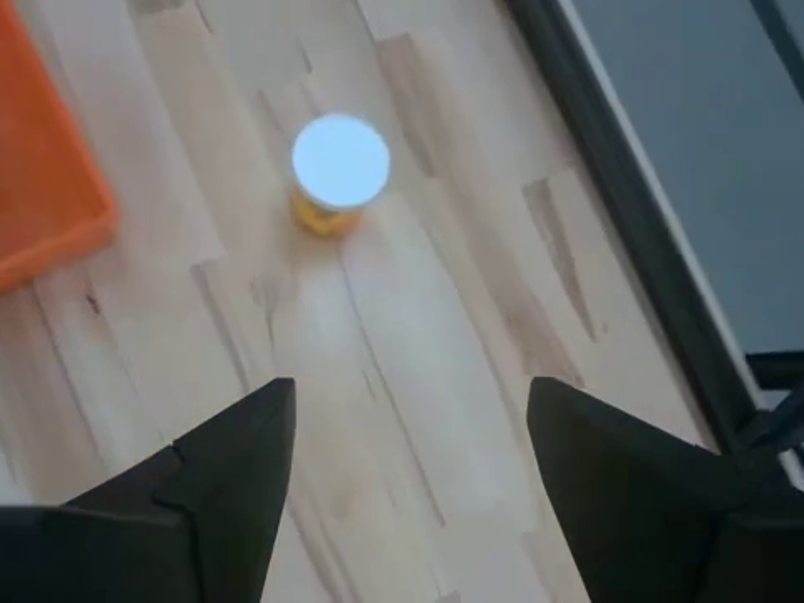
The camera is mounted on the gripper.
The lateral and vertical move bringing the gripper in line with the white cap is 0.021 m to the left and 0.036 m up.
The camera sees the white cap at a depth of 0.247 m.
